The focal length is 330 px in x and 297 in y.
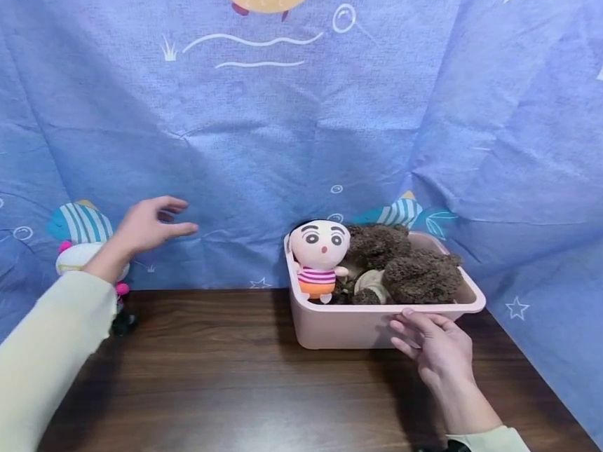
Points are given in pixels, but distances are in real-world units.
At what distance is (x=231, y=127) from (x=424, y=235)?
1.526ft

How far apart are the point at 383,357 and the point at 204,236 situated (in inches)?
17.39

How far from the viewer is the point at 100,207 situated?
0.553m

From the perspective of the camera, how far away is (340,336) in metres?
0.611

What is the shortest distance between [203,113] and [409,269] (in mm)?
413

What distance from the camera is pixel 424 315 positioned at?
1.739 feet

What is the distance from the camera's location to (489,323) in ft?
2.555

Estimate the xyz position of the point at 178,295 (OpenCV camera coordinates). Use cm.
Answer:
(-28.5, 17.9, 71.7)

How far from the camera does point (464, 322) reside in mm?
782

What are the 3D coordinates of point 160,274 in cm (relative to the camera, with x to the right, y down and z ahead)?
(-31.1, 12.0, 67.6)

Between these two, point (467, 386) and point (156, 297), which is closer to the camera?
point (467, 386)

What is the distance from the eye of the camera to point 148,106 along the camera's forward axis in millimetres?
433

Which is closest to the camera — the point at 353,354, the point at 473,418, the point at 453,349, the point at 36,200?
the point at 473,418

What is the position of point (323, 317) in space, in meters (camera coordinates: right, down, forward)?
(0.037, 0.175, 0.570)

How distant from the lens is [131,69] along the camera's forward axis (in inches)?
15.47

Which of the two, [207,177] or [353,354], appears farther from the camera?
[353,354]

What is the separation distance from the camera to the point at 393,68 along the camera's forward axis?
49.5cm

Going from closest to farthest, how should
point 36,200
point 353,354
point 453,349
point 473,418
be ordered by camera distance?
point 473,418 → point 453,349 → point 36,200 → point 353,354

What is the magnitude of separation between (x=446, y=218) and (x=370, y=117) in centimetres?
30.0

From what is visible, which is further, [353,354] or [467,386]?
[353,354]

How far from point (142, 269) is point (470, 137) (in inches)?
26.05

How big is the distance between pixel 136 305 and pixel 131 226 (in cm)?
33.9

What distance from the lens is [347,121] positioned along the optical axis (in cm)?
52.4
